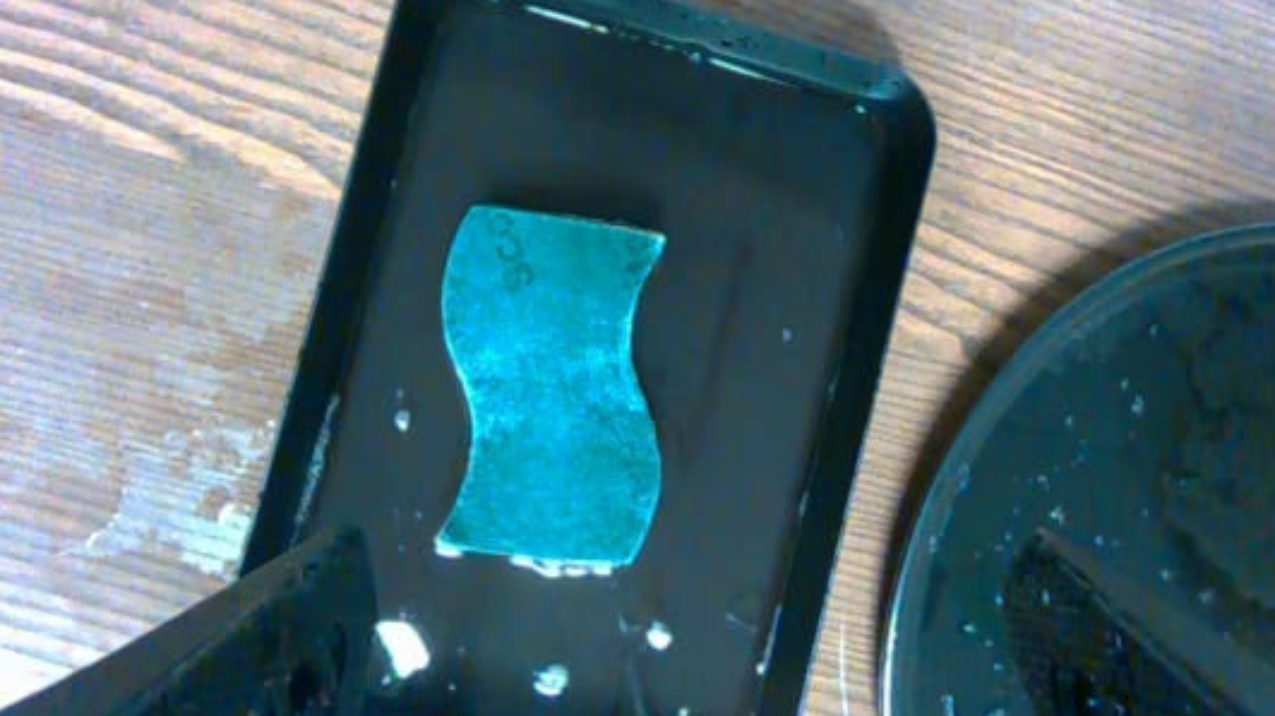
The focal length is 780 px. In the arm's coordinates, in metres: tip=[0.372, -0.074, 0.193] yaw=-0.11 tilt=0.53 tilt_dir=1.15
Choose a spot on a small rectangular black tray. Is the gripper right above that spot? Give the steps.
Small rectangular black tray: pixel (587, 102)
Where the gripper would land: (597, 417)
Gap right in the picture ~ -0.005 m
Gap up in the picture ~ 0.116 m
Picture right, in the arm's axes = (cos(yaw), sin(yaw)) = (cos(-0.11), sin(-0.11)) = (0.994, -0.110)
Picture up, in the arm's axes = (-sin(yaw), cos(yaw)) = (0.110, 0.994)
Move = gap right * picture right + gap up * picture up = -0.005 * (0.994, -0.110) + 0.116 * (0.110, 0.994) = (0.008, 0.116) m
Target = tip + move = (0.372, -0.074) + (0.008, 0.116) = (0.380, 0.042) m
Length of the move = sqrt(0.008**2 + 0.116**2) = 0.116 m
Lined up (within 0.02 m)? 0.116 >= 0.02, so no
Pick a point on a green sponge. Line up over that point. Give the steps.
Green sponge: pixel (546, 272)
Where the gripper would land: (597, 417)
Gap right in the picture ~ -0.019 m
Gap up in the picture ~ 0.051 m
Picture right, in the arm's axes = (cos(yaw), sin(yaw)) = (cos(-0.11), sin(-0.11)) = (0.994, -0.110)
Picture up, in the arm's axes = (-sin(yaw), cos(yaw)) = (0.110, 0.994)
Move = gap right * picture right + gap up * picture up = -0.019 * (0.994, -0.110) + 0.051 * (0.110, 0.994) = (-0.013, 0.053) m
Target = tip + move = (0.372, -0.074) + (-0.013, 0.053) = (0.359, -0.021) m
Length of the move = sqrt((-0.013)**2 + 0.053**2) = 0.055 m
Already lined up (within 0.02 m)? 0.055 >= 0.02, so no
